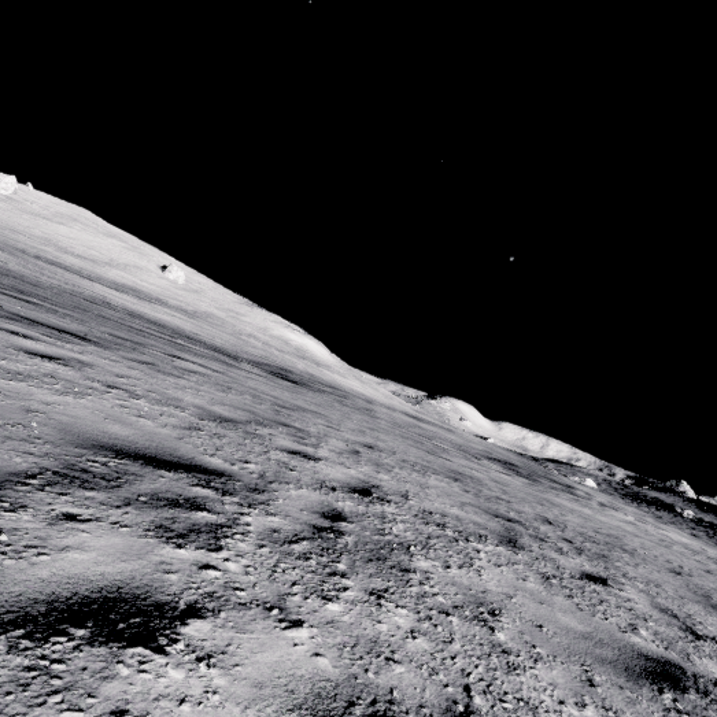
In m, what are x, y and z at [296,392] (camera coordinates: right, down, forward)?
(-2.13, 1.25, 15.61)

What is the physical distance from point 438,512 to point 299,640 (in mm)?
4024

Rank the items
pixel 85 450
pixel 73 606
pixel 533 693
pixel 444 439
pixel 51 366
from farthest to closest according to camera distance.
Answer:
pixel 444 439, pixel 51 366, pixel 85 450, pixel 533 693, pixel 73 606

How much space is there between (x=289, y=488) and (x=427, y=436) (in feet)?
61.2

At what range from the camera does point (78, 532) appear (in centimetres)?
212

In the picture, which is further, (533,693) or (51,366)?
(51,366)

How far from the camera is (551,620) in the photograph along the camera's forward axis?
134 inches

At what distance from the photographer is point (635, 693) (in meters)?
2.71

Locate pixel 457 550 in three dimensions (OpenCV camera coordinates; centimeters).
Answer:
(99, 192, 429)

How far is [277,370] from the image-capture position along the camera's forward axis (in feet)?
84.5

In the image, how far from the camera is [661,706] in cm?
267

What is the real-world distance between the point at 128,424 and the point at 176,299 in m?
59.0

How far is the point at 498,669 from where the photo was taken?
2.35 meters

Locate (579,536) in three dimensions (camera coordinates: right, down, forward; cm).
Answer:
(455, 368, 874)

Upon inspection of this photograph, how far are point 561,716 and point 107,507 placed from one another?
2.60m

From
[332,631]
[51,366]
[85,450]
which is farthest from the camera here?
[51,366]

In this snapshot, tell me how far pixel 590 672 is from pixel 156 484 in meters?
3.10

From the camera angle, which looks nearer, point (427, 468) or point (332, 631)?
point (332, 631)

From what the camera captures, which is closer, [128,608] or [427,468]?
[128,608]

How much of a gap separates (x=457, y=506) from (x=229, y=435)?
11.7ft

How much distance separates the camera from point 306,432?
25.4ft

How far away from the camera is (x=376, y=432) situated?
13.1m

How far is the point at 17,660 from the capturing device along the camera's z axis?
4.43 feet
